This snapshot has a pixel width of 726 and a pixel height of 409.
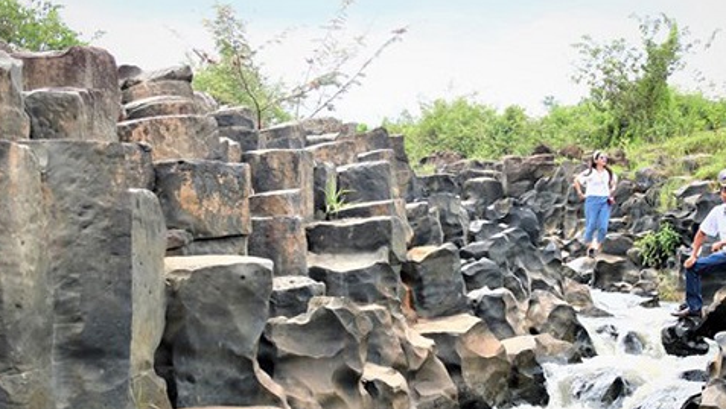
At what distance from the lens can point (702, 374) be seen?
9314 millimetres

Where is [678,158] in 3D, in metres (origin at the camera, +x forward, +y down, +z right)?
(21.37, -1.03, 7.12)

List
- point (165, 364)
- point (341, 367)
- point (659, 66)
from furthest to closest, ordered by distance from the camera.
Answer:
1. point (659, 66)
2. point (341, 367)
3. point (165, 364)

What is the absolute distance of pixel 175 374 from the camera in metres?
5.65

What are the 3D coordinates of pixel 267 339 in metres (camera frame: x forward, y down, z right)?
(6.57, 0.94, -0.66)

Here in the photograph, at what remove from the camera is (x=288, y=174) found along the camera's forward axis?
8.68 m

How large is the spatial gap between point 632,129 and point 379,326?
64.3ft

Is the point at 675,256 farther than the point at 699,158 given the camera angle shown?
No

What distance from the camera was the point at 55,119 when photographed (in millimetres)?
5789

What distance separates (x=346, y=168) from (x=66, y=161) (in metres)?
5.95

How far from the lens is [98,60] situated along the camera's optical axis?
299 inches

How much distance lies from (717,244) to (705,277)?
0.61m

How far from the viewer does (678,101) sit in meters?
26.2

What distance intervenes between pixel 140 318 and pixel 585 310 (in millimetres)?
8482

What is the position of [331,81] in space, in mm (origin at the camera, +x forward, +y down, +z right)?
(15281, -1976, -512)

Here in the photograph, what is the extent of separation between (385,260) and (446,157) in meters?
17.3

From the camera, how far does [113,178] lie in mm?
4832

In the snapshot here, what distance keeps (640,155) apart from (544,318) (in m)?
12.7

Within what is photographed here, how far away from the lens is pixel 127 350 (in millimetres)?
4845

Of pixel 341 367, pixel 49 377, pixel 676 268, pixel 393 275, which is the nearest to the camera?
pixel 49 377

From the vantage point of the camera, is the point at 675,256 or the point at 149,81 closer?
the point at 149,81

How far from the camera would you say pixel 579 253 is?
17306mm

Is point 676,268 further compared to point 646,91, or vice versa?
point 646,91
